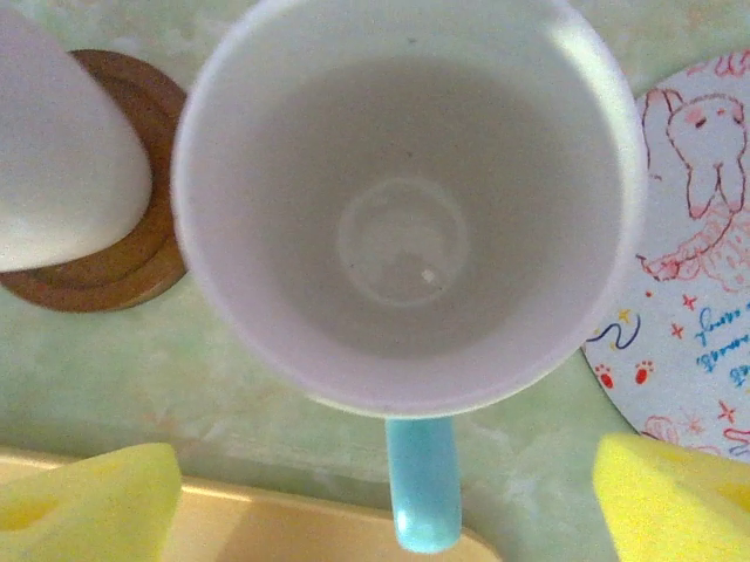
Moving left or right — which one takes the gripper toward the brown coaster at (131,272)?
left
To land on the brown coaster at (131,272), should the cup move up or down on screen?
down
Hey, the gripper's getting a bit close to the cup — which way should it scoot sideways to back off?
left
